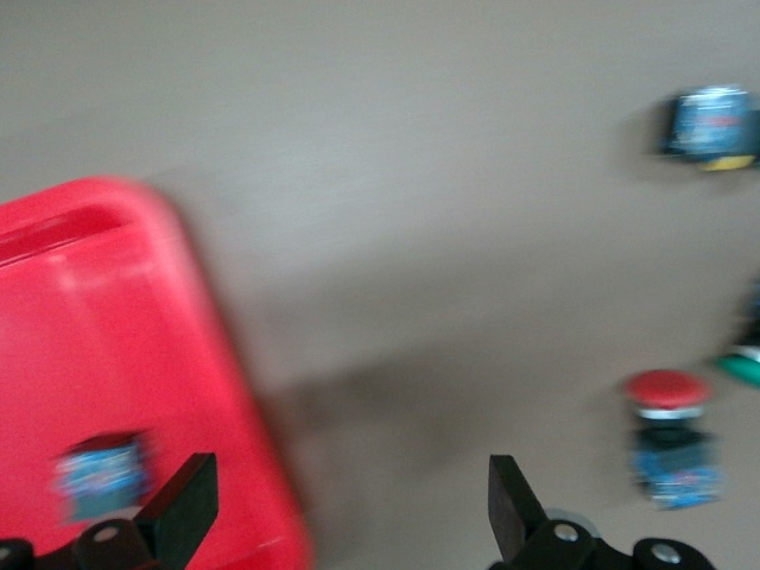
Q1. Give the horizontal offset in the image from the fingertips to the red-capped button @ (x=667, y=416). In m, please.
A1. right by 0.18 m

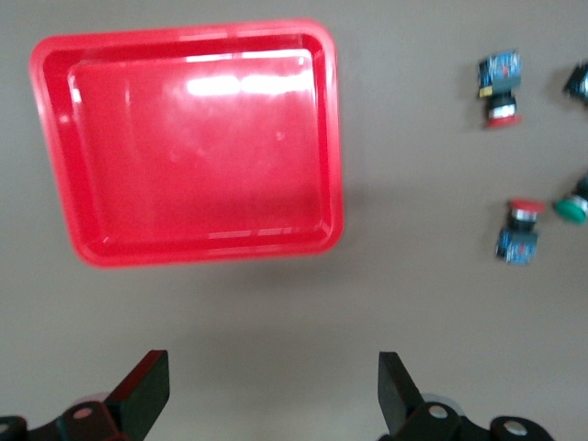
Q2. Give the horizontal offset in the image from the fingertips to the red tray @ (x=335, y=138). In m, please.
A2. right by 0.05 m

